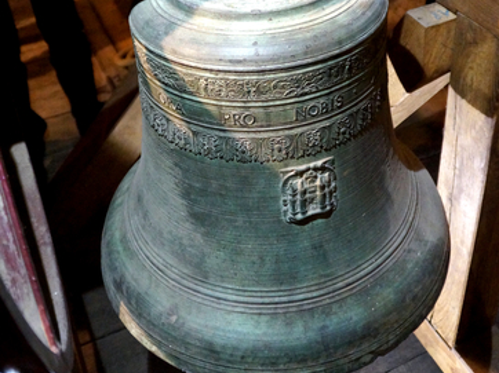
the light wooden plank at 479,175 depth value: 1691mm
